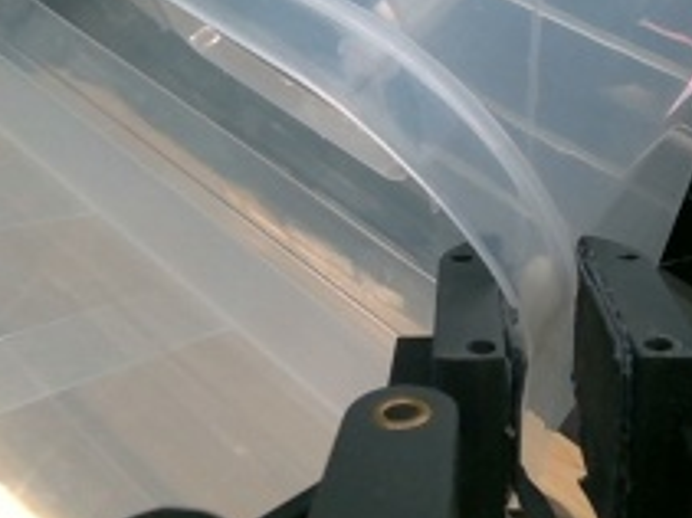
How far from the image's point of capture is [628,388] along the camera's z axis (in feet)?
0.242

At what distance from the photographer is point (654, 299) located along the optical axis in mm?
82

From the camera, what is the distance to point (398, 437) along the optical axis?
0.223 ft

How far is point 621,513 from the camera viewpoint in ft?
0.255

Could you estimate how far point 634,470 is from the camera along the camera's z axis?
2.95 inches

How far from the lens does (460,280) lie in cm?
9.7

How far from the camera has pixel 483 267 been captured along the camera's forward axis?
103 mm

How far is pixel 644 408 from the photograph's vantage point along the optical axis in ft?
0.238

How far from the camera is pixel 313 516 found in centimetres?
6.0
